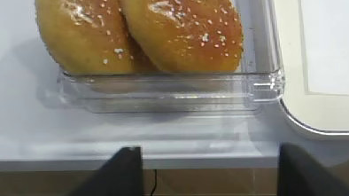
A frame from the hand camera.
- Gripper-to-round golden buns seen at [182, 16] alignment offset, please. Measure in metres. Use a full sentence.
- Aiming the tool tip at the round golden buns seen at [182, 16] without moving forward requires 0.014 metres left and 0.017 metres up.
